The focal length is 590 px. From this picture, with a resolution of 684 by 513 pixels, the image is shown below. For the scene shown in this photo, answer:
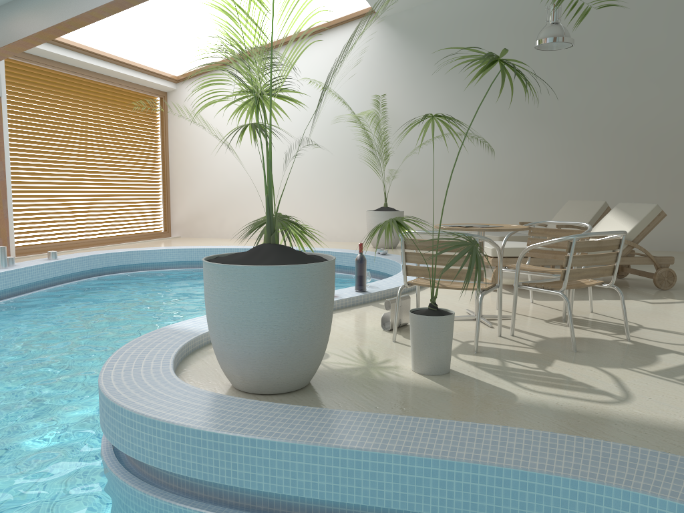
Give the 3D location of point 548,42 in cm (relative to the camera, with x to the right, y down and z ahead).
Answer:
(269, -280, 774)

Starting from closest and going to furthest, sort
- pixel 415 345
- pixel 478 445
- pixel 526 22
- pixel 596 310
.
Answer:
pixel 478 445 → pixel 415 345 → pixel 596 310 → pixel 526 22

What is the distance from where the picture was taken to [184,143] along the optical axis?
12293mm

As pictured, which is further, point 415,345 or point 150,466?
point 415,345

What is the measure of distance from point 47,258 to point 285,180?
16.5ft

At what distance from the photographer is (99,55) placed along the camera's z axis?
9819 millimetres

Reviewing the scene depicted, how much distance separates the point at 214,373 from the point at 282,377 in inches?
22.8

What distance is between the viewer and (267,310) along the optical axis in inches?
105

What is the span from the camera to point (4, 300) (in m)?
6.65

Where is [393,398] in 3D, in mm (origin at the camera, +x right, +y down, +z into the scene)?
(246, 674, 2812)

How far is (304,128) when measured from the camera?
1152 centimetres

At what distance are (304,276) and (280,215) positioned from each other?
989 millimetres

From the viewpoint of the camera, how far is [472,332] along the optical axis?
414 centimetres

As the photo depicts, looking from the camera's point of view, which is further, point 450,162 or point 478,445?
point 450,162

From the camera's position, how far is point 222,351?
2806mm

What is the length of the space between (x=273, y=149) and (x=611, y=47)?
247 inches

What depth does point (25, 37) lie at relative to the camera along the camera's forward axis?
7.22m

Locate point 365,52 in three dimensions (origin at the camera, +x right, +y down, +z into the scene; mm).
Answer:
(441, -3796, 11020)

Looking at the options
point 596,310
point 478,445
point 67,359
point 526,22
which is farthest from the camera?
point 526,22

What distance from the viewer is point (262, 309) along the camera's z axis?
2673 millimetres

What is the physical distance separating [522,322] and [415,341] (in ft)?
5.27

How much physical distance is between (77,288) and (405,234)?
5.46 m

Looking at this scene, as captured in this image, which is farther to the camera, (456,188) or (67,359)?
(456,188)
